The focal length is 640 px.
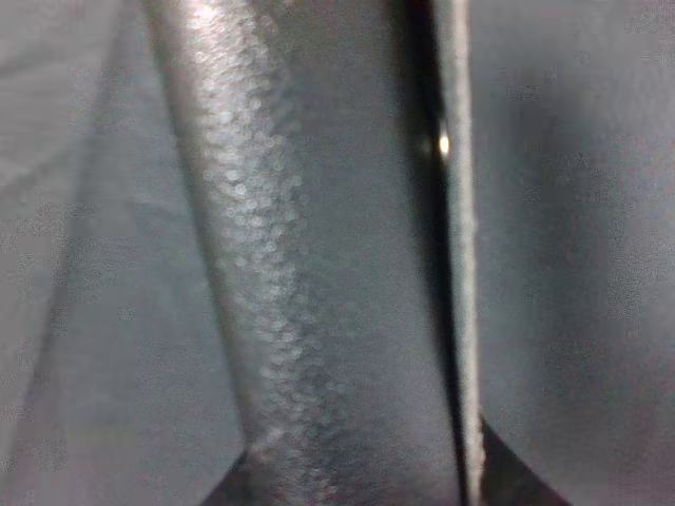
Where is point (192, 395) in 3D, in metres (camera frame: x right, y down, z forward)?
(-0.078, 0.075, 0.342)

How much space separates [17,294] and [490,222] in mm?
243

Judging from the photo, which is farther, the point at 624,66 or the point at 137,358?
the point at 137,358

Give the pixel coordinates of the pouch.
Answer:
(316, 264)

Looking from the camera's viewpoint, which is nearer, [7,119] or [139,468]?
[7,119]

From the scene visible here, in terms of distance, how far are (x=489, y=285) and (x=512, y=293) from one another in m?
0.01

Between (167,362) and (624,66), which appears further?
(167,362)

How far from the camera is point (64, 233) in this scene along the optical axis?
325 millimetres

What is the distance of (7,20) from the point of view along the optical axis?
0.990ft

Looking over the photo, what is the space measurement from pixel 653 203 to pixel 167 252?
0.24 m

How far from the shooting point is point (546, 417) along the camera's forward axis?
13.50 inches

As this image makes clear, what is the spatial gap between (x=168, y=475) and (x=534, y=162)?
0.831ft

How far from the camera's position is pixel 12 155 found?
31.6 cm

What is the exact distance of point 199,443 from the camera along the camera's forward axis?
34.8 centimetres

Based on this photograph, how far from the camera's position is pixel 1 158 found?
31.7 cm

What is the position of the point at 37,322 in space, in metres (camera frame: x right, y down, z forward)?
(-0.156, 0.035, 0.335)

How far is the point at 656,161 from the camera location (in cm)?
31.4

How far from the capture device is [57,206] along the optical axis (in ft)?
1.05
